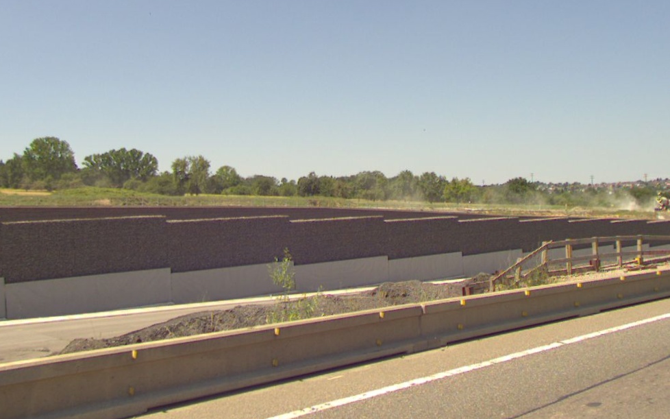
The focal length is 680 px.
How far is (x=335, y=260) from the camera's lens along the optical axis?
50517 mm

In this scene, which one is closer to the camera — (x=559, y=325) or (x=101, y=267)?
(x=559, y=325)

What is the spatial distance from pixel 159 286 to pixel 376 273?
19.2 meters

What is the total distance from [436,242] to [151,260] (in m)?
27.5

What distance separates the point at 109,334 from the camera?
25660 mm

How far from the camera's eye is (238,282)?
44.1 m

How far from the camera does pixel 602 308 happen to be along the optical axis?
35.9 feet

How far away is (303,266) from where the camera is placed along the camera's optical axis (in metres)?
48.2

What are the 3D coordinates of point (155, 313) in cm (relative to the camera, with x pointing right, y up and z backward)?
(-888, -493, -3278)

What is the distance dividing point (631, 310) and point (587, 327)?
1952 millimetres

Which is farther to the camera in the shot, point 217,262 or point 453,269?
point 453,269

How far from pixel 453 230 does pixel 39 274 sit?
1452 inches

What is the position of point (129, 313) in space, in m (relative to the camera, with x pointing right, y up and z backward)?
(-10.10, -4.94, -32.55)

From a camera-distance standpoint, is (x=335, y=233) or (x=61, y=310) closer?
(x=61, y=310)

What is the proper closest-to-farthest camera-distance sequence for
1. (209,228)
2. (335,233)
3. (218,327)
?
(218,327)
(209,228)
(335,233)

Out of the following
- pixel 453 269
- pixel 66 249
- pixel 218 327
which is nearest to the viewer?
pixel 218 327

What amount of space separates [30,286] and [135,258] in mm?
6430

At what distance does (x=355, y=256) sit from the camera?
171ft

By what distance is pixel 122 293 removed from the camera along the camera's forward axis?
38.3 m

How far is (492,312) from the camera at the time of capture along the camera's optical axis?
9017mm

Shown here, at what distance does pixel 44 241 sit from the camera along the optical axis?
35388 mm

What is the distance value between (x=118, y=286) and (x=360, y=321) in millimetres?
22269

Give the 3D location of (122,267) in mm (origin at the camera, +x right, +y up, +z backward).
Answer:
(-12412, -3243, -38594)
